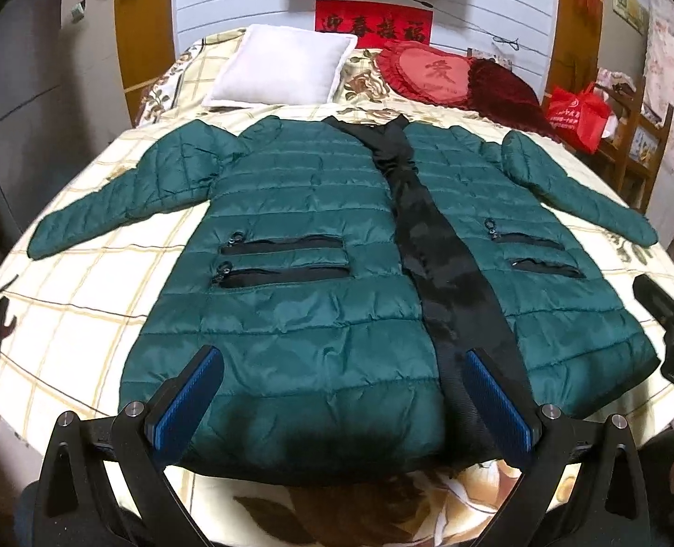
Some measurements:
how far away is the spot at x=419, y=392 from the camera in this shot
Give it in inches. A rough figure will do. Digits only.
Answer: 5
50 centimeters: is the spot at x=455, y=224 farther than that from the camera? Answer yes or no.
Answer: No.
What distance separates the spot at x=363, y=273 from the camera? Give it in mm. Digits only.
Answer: 212
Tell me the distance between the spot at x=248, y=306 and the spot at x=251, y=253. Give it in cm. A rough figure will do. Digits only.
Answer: 6
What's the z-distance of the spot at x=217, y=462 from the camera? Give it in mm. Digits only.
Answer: 123
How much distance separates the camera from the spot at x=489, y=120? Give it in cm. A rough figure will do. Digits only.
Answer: 84
